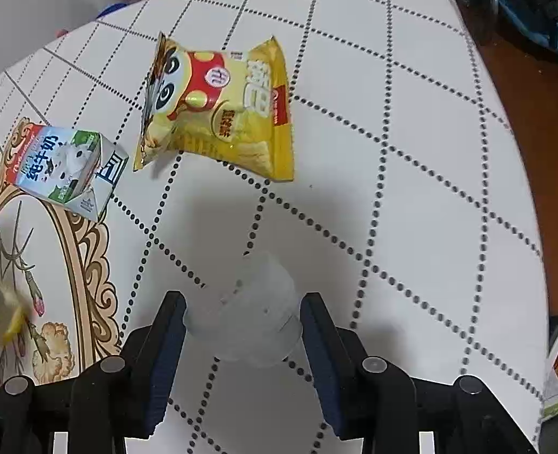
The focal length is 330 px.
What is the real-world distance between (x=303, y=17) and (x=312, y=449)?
262mm

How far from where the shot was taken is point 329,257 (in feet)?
0.50

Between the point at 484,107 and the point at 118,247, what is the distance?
230 mm

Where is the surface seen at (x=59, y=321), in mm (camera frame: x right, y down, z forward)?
(-137, 62, 171)

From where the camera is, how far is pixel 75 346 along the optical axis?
0.539ft

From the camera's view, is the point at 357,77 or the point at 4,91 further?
the point at 4,91

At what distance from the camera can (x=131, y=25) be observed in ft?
0.82

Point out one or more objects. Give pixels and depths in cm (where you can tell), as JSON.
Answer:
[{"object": "clear plastic cup", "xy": [252, 314]}, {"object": "milk carton", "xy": [67, 168], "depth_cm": 16.2}, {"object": "checked tablecloth", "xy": [380, 184], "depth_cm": 15.9}, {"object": "yellowish peel scrap", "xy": [10, 319], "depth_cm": 16.6}, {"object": "yellow crisp packet", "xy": [224, 108], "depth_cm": 14.5}]

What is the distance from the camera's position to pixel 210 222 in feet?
0.56

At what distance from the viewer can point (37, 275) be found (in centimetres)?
18.5

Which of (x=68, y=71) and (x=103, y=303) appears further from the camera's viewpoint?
(x=68, y=71)

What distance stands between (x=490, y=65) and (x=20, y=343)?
0.98m

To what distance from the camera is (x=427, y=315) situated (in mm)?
136

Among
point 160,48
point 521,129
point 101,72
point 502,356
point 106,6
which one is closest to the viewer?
point 502,356

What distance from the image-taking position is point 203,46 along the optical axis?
0.705 feet

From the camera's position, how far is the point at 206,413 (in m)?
0.14

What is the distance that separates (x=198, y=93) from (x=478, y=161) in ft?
0.48

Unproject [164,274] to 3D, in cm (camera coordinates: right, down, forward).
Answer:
(-6.0, 2.5, 16.7)
